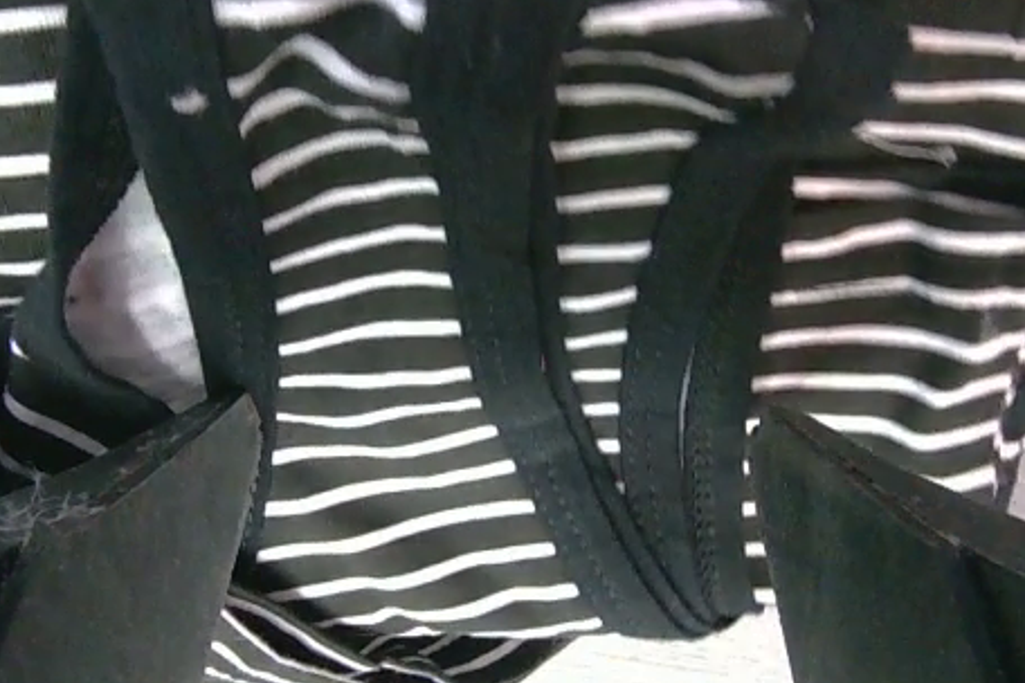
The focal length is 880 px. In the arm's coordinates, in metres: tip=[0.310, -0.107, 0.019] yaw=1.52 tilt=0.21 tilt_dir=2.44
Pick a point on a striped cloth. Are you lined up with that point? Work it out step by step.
Striped cloth: pixel (468, 178)
Spot straight below the gripper: (500, 416)
Offset right in the picture ~ -0.006 m
Offset up in the picture ~ 0.054 m
Picture right, in the arm's axes = (cos(yaw), sin(yaw)) = (cos(1.52), sin(1.52)) = (0.051, 0.999)
Picture up, in the arm's axes = (-sin(yaw), cos(yaw)) = (-0.999, 0.051)
Move = offset right * picture right + offset up * picture up = -0.006 * (0.051, 0.999) + 0.054 * (-0.999, 0.051) = (-0.054, -0.003) m
New position = tip + move = (0.310, -0.107) + (-0.054, -0.003) = (0.256, -0.110) m
Length of the move = sqrt((-0.054)**2 + (-0.003)**2) = 0.054 m
Lined up (within 0.02 m)? 0.054 >= 0.02, so no
